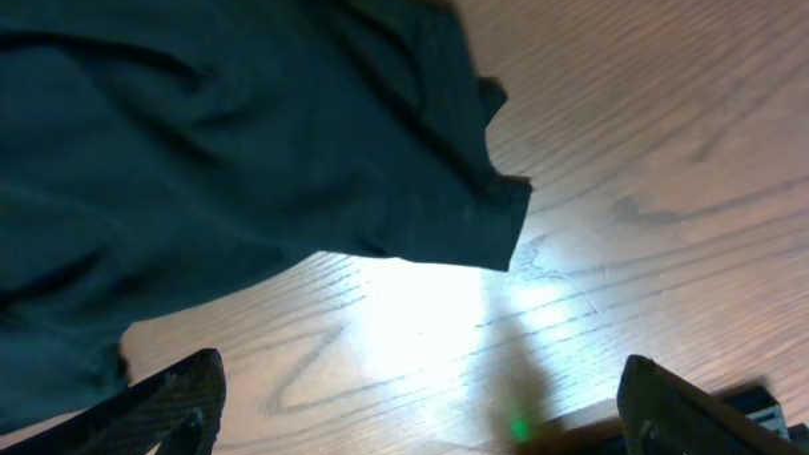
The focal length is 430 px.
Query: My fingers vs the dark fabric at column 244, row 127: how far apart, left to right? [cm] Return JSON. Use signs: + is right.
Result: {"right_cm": -10.8}
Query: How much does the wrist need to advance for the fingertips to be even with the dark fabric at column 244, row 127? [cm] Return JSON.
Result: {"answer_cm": 18.9}
